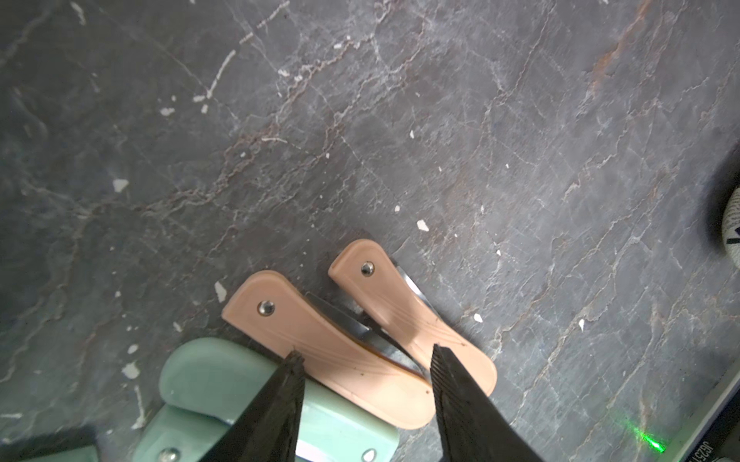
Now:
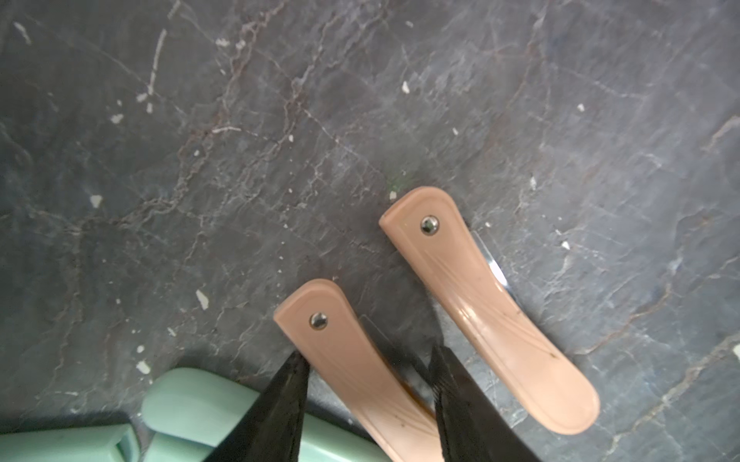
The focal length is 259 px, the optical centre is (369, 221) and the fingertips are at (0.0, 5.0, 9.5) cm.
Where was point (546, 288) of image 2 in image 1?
[487, 282]
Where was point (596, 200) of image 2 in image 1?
[514, 224]
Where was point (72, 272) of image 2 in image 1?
[63, 260]
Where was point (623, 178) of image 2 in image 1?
[527, 212]
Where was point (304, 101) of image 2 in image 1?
[342, 130]
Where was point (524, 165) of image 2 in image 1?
[477, 197]
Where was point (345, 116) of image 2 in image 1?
[370, 146]
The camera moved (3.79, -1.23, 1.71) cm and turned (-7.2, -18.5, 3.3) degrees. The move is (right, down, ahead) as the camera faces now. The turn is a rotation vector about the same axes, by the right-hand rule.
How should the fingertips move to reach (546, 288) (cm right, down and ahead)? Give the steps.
Same point in image 1: (487, 282)
Lens distortion: small
With the camera's turn undone = (487, 282) rotated by (7.2, 18.5, -3.3) degrees = (609, 248)
Disparity in x = 609 - 546 = 63 px
Pixels from centre = 609 - 369 = 240 px
Depth = (focal length * move right - pixels from centre * move ahead) / disparity = (259 * 3.79 - 240 * 1.71) / 63 = (981.61 - 410.4) / 63 = 571.21 / 63 = 9.1 cm
Right of the camera = (x - centre x) * depth / focal length = (546 - 369) * 9.1 / 259 = 6.2 cm
Down from the camera = (y - centre y) * depth / focal length = (288 - 221) * 9.1 / 259 = 2.4 cm
From the fingertips = (right, down, depth) - fingertips = (6.2, 2.4, 9.1) - (0.0, 5.0, 9.5) = (6.2, -2.6, -0.4) cm
Between the fingers? no
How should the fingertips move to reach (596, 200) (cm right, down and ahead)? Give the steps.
Same point in image 1: (514, 224)
Lens distortion: small
With the camera's turn undone = (514, 224) rotated by (7.2, 18.5, -3.3) degrees = (655, 173)
Disparity in x = 655 - 596 = 59 px
Pixels from centre = 655 - 369 = 286 px
Depth = (focal length * move right - pixels from centre * move ahead) / disparity = (259 * 3.79 - 286 * 1.71) / 59 = (981.61 - 489.06) / 59 = 492.55 / 59 = 8.3 cm
Right of the camera = (x - centre x) * depth / focal length = (596 - 369) * 8.3 / 259 = 7.3 cm
Down from the camera = (y - centre y) * depth / focal length = (200 - 221) * 8.3 / 259 = -0.7 cm
From the fingertips = (right, down, depth) - fingertips = (7.3, -0.7, 8.3) - (0.0, 5.0, 9.5) = (7.3, -5.7, -1.2) cm
Between the fingers? no
